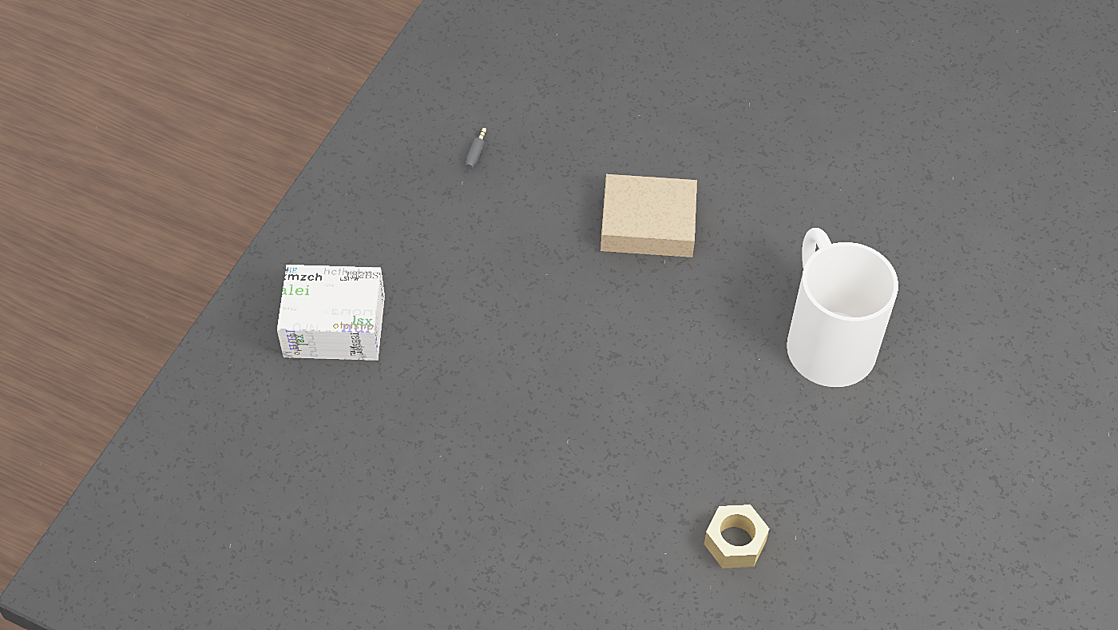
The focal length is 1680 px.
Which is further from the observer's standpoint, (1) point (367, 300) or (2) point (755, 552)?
(1) point (367, 300)

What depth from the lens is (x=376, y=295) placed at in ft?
4.138

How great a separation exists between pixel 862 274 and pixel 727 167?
7.17 inches

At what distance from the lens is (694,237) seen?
4.312ft

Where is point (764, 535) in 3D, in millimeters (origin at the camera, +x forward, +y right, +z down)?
(1178, 144, 154)

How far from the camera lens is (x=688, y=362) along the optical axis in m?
1.279

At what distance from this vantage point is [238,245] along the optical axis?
7.434ft

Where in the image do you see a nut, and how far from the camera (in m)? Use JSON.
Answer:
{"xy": [741, 520], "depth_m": 1.194}

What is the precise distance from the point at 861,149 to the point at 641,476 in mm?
360

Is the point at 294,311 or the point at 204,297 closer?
the point at 294,311

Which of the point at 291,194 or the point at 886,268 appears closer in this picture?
the point at 886,268

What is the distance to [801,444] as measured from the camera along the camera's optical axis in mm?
1241

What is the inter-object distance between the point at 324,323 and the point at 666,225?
278 mm

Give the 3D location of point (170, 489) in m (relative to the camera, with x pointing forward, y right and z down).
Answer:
(1.215, -0.280, 0.126)

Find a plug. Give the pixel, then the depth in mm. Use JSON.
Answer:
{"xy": [475, 150], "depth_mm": 1377}

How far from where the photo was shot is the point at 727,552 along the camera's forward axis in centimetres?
117.1

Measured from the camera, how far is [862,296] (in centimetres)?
127.0

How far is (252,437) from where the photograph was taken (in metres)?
1.239

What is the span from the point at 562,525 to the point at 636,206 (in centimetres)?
27.4
